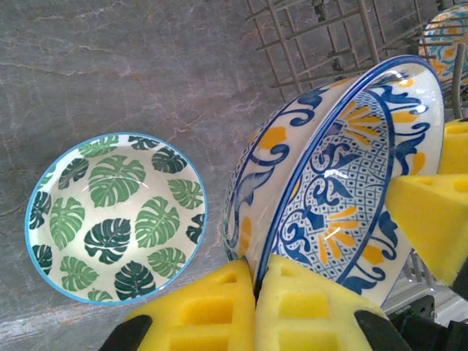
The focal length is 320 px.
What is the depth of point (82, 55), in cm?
25.8
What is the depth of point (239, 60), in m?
0.347
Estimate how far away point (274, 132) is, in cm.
9.8
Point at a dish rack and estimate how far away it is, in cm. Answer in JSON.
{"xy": [325, 37], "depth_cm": 42.6}
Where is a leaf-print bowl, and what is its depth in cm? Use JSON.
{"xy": [117, 212], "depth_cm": 26.6}
